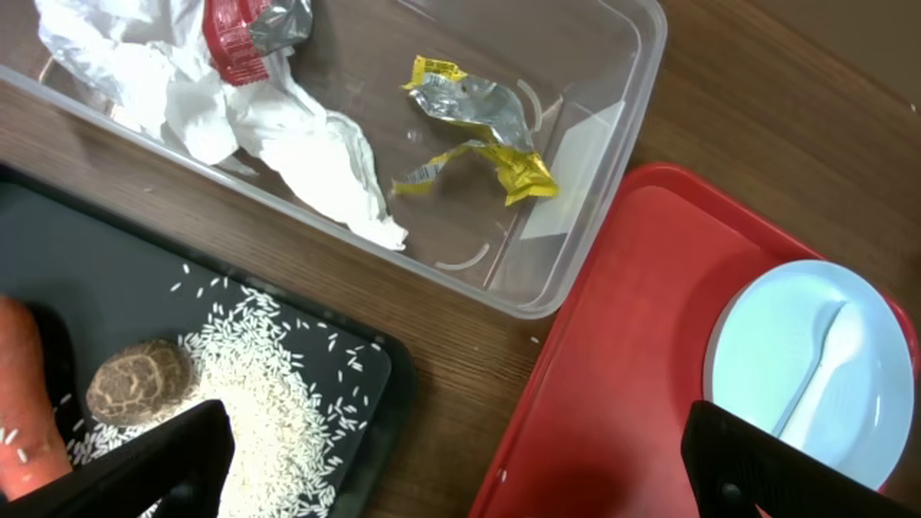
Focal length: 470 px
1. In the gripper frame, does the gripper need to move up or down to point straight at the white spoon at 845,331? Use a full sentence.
In the gripper's frame, pointing straight at the white spoon at 845,331 requires the gripper to move down.
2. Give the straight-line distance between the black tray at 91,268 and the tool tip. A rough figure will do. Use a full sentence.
The black tray at 91,268 sits 0.27 m from the gripper's fingertips.
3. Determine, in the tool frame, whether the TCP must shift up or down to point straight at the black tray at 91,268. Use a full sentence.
In the gripper frame, pointing straight at the black tray at 91,268 requires the gripper to move down.
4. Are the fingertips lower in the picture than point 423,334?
Yes.
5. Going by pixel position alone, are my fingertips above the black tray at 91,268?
No.
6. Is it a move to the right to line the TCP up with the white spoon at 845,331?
Yes
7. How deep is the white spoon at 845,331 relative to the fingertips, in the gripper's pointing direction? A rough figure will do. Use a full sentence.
The axial distance from the jaws to the white spoon at 845,331 is 0.23 m.
